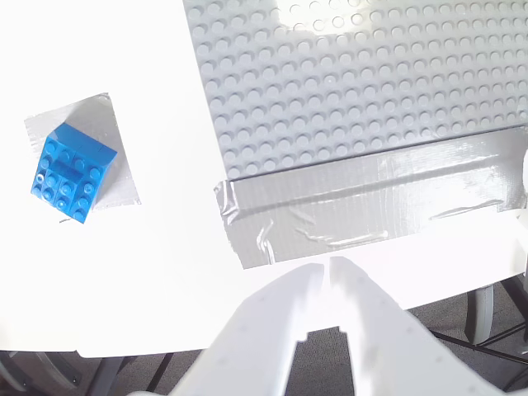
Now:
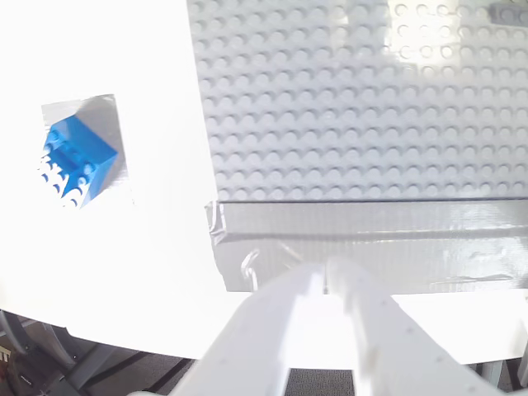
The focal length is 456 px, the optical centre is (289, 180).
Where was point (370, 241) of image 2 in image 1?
[376, 190]
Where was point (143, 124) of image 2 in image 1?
[143, 118]
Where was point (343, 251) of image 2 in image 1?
[353, 204]
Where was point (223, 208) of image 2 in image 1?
[234, 186]
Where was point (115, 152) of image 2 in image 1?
[115, 151]
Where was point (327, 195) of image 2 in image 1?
[334, 153]
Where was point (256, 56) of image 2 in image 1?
[258, 33]
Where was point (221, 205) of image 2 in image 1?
[232, 184]
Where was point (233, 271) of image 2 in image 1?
[248, 248]
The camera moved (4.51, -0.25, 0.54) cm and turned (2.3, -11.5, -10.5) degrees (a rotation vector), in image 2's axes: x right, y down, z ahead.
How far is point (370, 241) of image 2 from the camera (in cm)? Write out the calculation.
Match in image 1: (376, 190)
Lens distortion: small
Without the rotation = (376, 190) rotated by (-2.3, 11.5, 10.5) degrees = (471, 235)
Shift in x = 471 - 370 = 101 px
Pixels from centre = 471 - 289 = 182 px
Depth = (focal length * move right - pixels from centre * move ahead) / shift = (456 * 4.51 - 182 * 0.54) / 101 = (2056.56 - 98.28) / 101 = 1958.28 / 101 = 19.4 cm
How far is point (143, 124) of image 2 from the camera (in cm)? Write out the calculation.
Match in image 1: (143, 118)
Lens distortion: too large to triangulate
Depth by eye ≈ 19.2 cm
